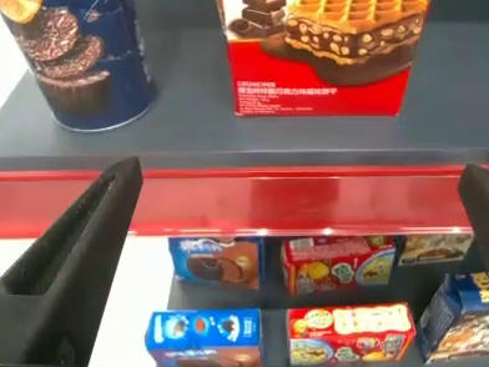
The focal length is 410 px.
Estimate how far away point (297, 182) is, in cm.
20.8
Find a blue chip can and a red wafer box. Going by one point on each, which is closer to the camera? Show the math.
Blue chip can: pixel (66, 10), depth ~ 18.5 cm
Red wafer box: pixel (344, 335), depth ~ 49.4 cm
Depths: 18.5 < 49.4
Answer: blue chip can
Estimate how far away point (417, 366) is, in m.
0.522
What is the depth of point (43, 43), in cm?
19.5
